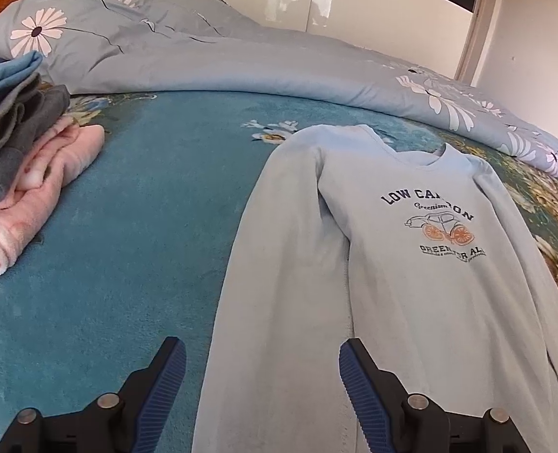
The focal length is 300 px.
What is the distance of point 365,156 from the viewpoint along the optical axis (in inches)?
14.67

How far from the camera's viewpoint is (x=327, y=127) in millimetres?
384

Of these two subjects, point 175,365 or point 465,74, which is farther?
point 465,74

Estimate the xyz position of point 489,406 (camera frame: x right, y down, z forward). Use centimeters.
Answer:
(16.0, 12.4, 14.8)

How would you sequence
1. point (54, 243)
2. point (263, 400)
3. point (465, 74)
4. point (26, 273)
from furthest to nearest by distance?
point (465, 74) → point (54, 243) → point (26, 273) → point (263, 400)

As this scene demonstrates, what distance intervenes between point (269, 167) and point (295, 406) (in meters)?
0.226

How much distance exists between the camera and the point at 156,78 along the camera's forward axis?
1.667 ft

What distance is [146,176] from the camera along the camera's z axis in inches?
11.93

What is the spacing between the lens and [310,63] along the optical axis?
593 mm

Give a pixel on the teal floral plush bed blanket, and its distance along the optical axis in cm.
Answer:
(109,261), 20.8 cm

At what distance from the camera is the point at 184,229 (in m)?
0.247

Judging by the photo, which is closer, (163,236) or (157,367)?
(157,367)

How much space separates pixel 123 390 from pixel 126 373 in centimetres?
9.7

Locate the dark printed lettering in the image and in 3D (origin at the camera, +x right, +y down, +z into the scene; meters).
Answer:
(436, 250), at (0.155, 0.020, 0.265)

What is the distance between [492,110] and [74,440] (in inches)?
45.75

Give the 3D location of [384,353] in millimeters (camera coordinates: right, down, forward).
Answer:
(72, 83, 177)

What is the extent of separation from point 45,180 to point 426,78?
3.334 ft

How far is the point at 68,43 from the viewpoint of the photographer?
0.439 meters

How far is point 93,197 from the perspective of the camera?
0.264m
